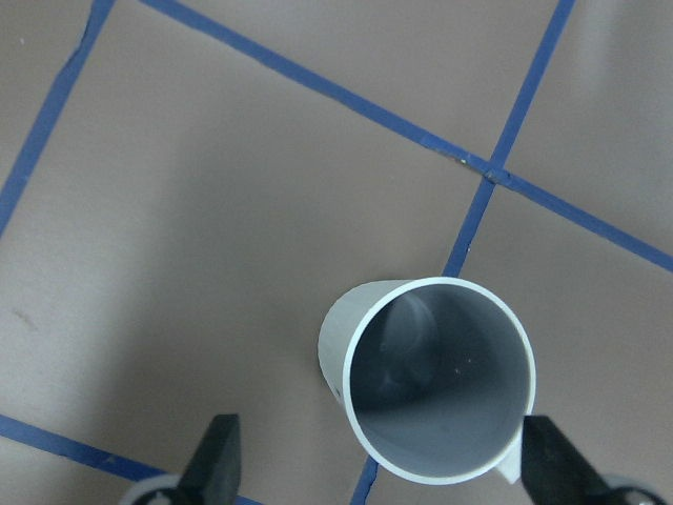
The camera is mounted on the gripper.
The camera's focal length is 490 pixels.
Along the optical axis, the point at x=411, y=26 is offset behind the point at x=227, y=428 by 183 millimetres.
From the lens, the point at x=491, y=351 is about 258 millimetres away.
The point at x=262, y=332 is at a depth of 295 millimetres.
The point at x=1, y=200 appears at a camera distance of 273 millimetres.
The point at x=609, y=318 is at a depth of 338 millimetres.
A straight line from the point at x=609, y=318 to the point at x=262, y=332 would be 238 millimetres long.
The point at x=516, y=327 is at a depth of 230 millimetres.
